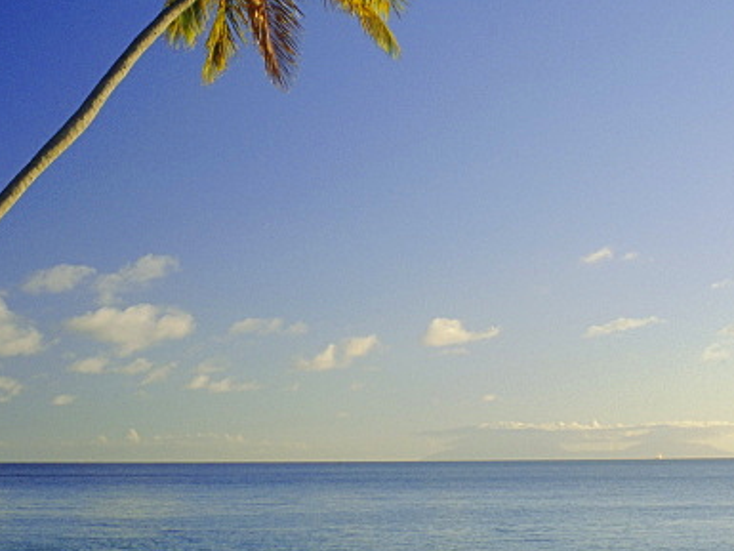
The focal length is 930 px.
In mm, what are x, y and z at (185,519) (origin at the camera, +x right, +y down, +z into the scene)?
(-10175, 13440, 51332)

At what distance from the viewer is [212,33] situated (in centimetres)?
1222

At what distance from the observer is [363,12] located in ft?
37.3

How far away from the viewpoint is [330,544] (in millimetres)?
36935

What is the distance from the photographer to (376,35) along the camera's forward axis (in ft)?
38.7

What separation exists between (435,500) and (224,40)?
6839 centimetres

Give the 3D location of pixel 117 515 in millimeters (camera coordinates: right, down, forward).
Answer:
(-14839, 14051, 54257)

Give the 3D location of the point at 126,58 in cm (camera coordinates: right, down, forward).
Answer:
(-281, -254, 1056)

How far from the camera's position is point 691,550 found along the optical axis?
3485 centimetres

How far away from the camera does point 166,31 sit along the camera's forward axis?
473 inches

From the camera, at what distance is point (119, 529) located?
4386cm

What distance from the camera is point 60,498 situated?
253ft

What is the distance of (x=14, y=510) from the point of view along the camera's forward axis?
59638 millimetres
